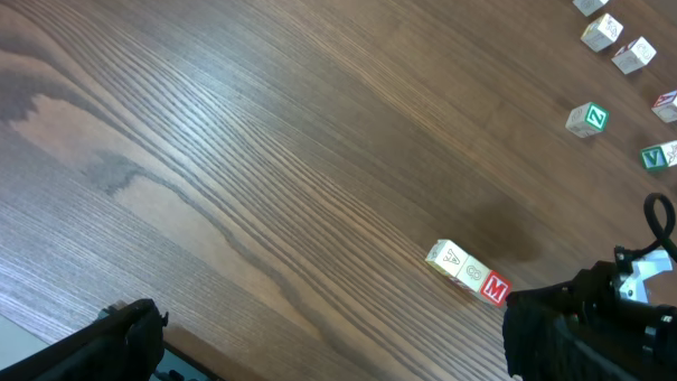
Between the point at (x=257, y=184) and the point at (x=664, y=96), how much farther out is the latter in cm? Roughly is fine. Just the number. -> 11
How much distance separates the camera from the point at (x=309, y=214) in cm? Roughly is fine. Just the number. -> 40
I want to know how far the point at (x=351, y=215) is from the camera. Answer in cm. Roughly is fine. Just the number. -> 41
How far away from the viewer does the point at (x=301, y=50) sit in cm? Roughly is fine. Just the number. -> 43
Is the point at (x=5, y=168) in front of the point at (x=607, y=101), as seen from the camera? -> yes
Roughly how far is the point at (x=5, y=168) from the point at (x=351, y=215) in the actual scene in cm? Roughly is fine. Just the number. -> 35
